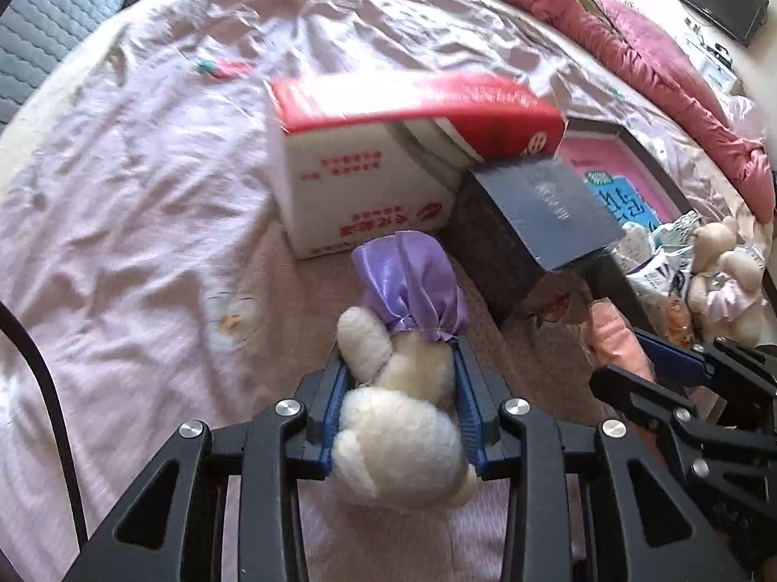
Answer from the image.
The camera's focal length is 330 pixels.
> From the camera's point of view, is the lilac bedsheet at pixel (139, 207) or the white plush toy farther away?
The lilac bedsheet
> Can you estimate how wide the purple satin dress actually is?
0.034 m
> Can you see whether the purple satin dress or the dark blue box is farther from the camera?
The dark blue box
